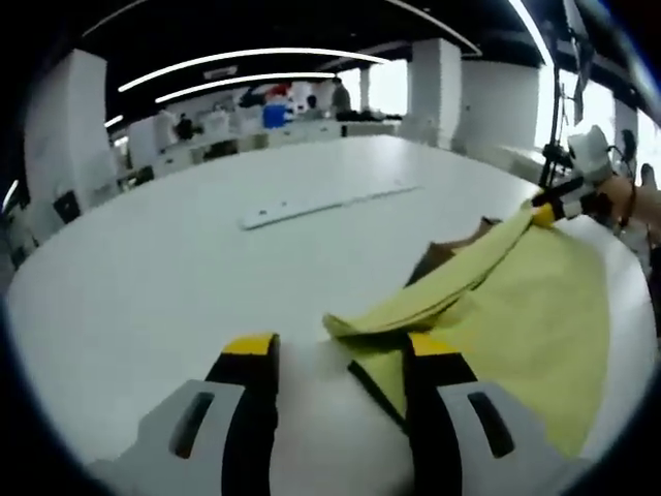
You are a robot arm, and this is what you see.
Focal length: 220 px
**What's the distance from my viewpoint to point (x=296, y=404)? Spell it out.**
Nine centimetres.

**Now determine: point (x=496, y=125) or point (x=400, y=301), which is farther from the camera?**
Point (x=496, y=125).

**Estimate, in the real 3D scene, the distance from point (x=296, y=404) to point (x=400, y=301). Spell it out.**
Nine centimetres.

**Estimate how far from the lens point (x=499, y=357) is. Spell it out.**
Nine centimetres.

**camera to point (x=472, y=353) distance pls
Spell it out.**
Ten centimetres.

**distance camera point (x=197, y=359)
Spell it out.**
Ten centimetres.

**For this image, determine the depth of point (x=337, y=353). Spell it out.**
Twelve centimetres.

